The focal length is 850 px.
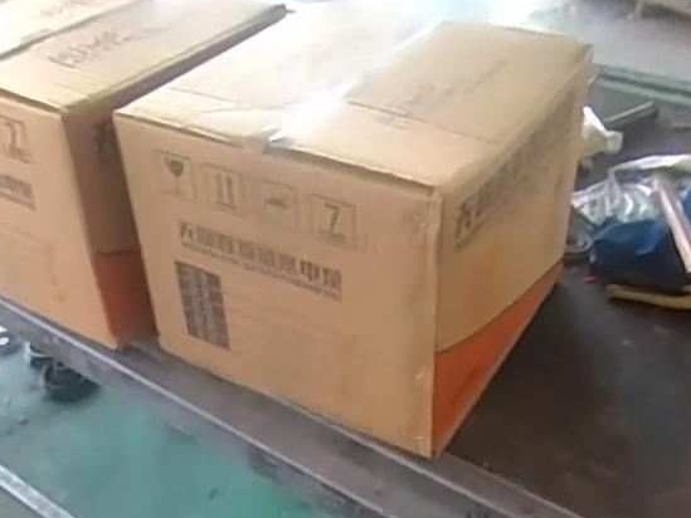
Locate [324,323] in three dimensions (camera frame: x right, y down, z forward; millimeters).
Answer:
(-21, 63, 822)

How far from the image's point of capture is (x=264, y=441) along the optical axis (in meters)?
0.893

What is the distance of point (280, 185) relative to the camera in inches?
29.66

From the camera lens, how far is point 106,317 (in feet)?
3.254

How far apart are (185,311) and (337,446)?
0.729ft

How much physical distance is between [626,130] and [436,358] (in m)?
0.786

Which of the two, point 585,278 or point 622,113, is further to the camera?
point 622,113

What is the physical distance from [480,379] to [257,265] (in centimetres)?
25.5

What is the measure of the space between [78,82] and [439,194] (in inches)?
18.22

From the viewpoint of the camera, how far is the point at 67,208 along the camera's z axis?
35.95 inches

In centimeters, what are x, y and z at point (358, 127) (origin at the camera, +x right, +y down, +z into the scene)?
(1.1, -11.9, 76.8)

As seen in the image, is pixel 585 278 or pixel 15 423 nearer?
pixel 585 278

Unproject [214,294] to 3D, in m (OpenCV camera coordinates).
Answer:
(-0.137, 0.037, 0.880)

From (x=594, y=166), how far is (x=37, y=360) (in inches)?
56.09

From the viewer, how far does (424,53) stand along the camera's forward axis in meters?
0.934

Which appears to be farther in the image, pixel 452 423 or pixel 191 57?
pixel 191 57

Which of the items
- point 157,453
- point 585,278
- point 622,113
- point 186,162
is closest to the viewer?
point 186,162

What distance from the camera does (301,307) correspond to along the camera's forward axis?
2.711 ft

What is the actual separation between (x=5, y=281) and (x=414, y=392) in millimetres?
565

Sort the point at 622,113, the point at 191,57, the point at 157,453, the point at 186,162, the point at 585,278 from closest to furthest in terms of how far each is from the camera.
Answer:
1. the point at 186,162
2. the point at 191,57
3. the point at 585,278
4. the point at 622,113
5. the point at 157,453

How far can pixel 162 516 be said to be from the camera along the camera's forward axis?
1.870m

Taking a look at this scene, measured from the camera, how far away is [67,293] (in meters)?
1.002

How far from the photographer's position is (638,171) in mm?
1217
